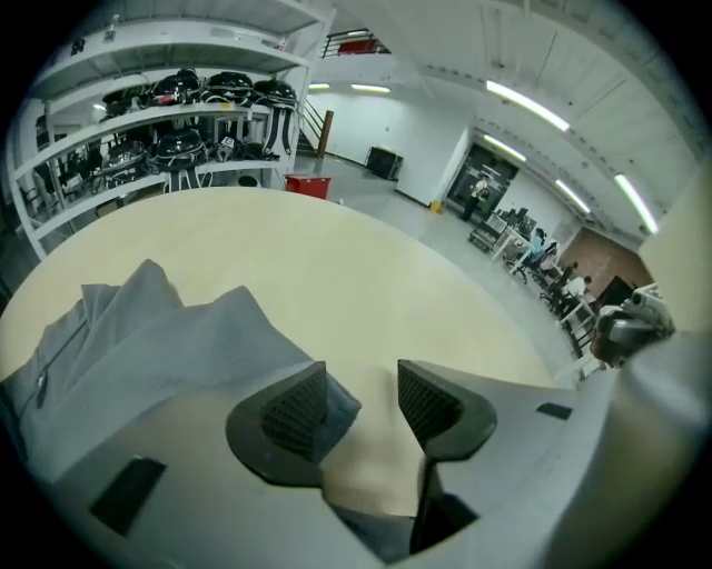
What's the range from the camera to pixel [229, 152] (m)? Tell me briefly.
Somewhere near 0.812 m.
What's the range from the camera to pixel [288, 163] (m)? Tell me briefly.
Somewhere near 1.194 m.
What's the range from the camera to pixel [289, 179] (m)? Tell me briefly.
Somewhere near 1.158 m.
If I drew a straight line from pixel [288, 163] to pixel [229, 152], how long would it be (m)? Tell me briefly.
Roughly 0.495 m.
